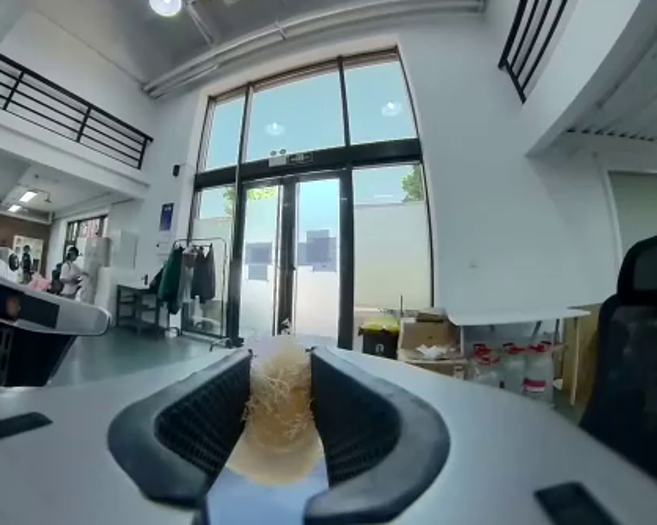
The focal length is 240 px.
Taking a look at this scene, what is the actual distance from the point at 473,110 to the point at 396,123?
0.94m

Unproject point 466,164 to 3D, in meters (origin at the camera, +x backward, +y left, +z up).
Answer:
(-2.259, -1.480, 0.978)

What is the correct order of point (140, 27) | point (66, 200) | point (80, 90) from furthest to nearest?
point (66, 200) > point (140, 27) > point (80, 90)

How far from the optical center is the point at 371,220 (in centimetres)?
276.7

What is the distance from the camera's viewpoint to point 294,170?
2.94 m

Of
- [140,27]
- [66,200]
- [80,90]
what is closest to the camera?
[80,90]

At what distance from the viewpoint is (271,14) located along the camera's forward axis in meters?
2.64

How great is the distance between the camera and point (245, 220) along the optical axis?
310.4 centimetres

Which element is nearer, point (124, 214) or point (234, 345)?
point (234, 345)

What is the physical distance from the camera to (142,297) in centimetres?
286.9

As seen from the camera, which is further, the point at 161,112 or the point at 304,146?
the point at 161,112

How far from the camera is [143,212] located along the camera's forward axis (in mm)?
3245

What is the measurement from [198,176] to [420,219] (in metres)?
3.31

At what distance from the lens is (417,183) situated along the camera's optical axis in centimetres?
265.8

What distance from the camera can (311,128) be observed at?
117.12 inches

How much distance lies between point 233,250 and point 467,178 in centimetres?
293.8

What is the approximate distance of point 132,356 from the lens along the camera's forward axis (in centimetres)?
201.5

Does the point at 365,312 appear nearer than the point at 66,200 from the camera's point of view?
Yes

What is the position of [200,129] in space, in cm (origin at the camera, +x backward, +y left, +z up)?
(-326.5, 214.7, 226.9)

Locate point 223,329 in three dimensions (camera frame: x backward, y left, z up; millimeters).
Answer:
(-3005, 1392, -947)

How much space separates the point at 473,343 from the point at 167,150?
4923mm

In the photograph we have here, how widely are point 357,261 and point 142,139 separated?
4.35 metres

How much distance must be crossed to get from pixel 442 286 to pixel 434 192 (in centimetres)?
94.6
